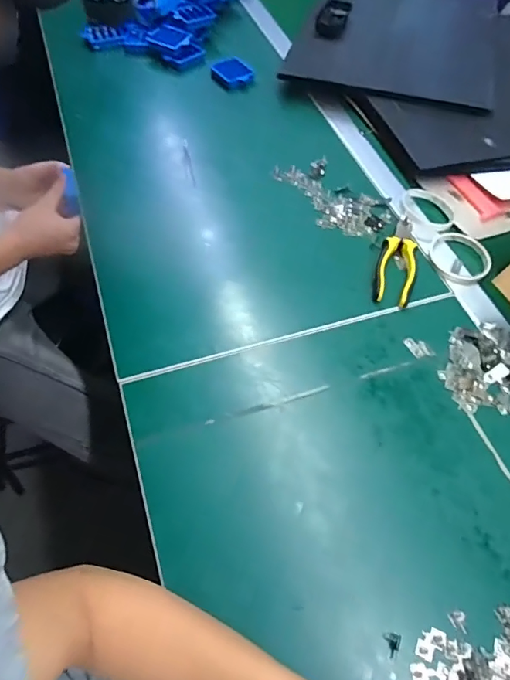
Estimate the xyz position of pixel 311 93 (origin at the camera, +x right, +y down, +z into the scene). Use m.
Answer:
(0.103, -0.449, 0.847)

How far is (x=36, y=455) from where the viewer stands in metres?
1.17

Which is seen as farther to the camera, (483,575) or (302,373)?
(302,373)

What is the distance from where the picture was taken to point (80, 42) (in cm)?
90.3

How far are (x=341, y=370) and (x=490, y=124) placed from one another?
1.697 feet

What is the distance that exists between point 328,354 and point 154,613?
1.109ft

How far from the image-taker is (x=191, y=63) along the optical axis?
0.89m

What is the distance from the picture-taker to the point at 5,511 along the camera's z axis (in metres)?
1.18

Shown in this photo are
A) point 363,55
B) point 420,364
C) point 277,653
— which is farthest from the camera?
point 363,55

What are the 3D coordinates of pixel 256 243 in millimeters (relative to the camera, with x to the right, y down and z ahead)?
(3, -149, 716)

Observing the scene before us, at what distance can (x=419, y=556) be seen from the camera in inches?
16.96

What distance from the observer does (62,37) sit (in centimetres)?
90.7

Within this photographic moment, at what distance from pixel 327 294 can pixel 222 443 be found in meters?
0.29

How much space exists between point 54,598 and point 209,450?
20.4 cm

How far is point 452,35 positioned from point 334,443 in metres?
0.85

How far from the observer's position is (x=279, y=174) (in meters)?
0.73

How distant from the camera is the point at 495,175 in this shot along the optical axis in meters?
0.73

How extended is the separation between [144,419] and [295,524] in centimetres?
19.5

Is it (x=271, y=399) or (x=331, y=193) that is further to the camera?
(x=331, y=193)

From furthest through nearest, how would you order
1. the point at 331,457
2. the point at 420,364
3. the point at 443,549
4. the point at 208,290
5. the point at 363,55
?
the point at 363,55
the point at 208,290
the point at 420,364
the point at 331,457
the point at 443,549

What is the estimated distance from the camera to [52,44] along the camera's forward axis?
0.90 metres

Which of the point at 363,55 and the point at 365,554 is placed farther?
the point at 363,55

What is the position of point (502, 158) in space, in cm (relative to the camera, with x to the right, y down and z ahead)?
(38.9, -28.4, 73.4)
